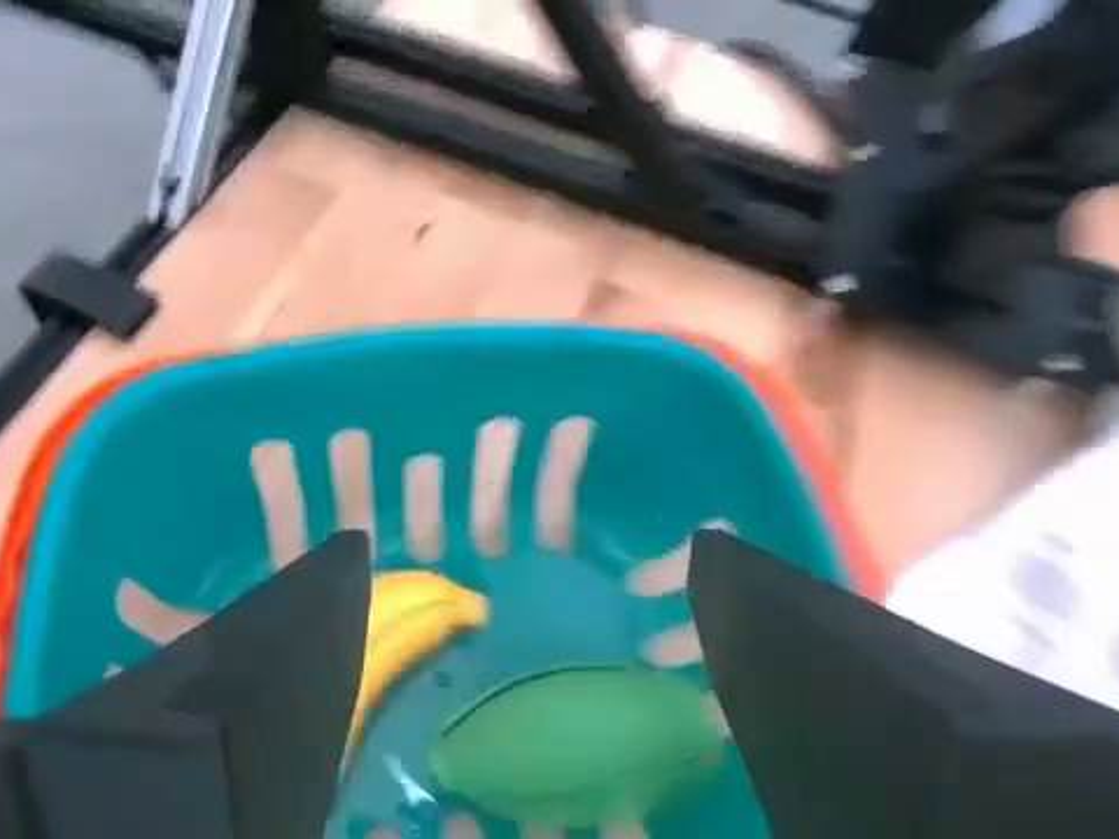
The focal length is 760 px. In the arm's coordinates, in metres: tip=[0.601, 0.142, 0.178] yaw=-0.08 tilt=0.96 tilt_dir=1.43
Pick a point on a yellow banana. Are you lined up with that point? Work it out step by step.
Yellow banana: at (425, 609)
Spot straight below the gripper: (462, 756)
Offset right in the picture ≈ -0.014 m
Offset up in the picture ≈ 0.045 m
Picture right, in the arm's axes = (cos(yaw), sin(yaw)) = (cos(-0.08), sin(-0.08)) = (0.997, -0.080)
Picture up, in the arm's axes = (-sin(yaw), cos(yaw)) = (0.080, 0.997)
Move = offset right × picture right + offset up × picture up = -0.014 × (0.997, -0.080) + 0.045 × (0.080, 0.997) = (-0.010, 0.046) m
Target = tip + move = (0.601, 0.142) + (-0.010, 0.046) = (0.591, 0.188) m
Distance to move = √((-0.010)² + 0.046²) = 0.047 m
Lined up (within 0.02 m)? 0.047 ≥ 0.02, so no
